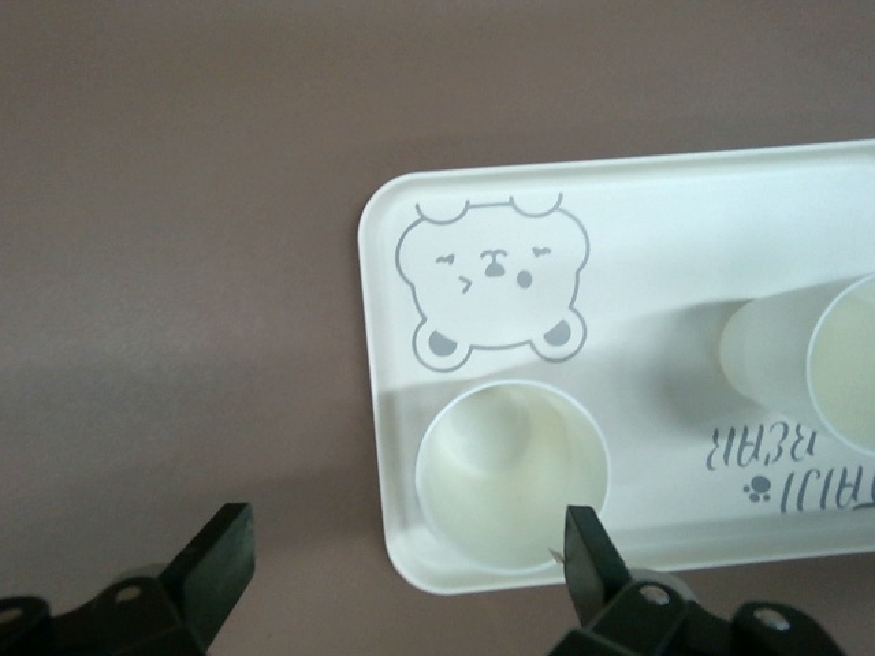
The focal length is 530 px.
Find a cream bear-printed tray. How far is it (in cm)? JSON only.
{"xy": [591, 279], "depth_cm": 28.5}
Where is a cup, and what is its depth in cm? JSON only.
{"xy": [514, 451], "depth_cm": 28.7}
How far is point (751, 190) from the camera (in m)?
0.28
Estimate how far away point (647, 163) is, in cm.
27.5
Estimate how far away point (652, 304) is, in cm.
28.6
